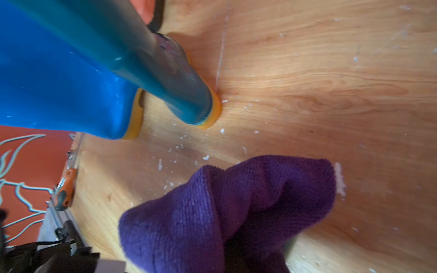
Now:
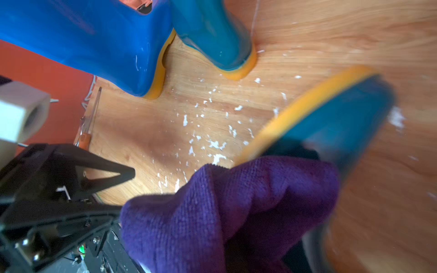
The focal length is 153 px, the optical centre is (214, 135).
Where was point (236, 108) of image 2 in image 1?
[204, 157]
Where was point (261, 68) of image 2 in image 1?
[225, 119]
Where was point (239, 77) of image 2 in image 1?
[205, 127]
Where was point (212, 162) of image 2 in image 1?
hidden
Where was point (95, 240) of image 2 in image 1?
out of view
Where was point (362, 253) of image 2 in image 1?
out of view
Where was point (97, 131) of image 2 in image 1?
[83, 166]
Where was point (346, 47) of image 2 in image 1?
[297, 107]
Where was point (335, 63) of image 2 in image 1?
[287, 122]
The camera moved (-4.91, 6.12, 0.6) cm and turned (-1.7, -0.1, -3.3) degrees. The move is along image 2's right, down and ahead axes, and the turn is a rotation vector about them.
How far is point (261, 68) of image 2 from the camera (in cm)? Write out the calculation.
Same point in image 1: (225, 119)
Lens distortion: small, but non-square pixels can throw off triangulation
Estimated depth: about 21.9 cm
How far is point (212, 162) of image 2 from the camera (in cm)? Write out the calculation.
Same point in image 1: hidden, so can't triangulate
Estimated depth: about 23.0 cm
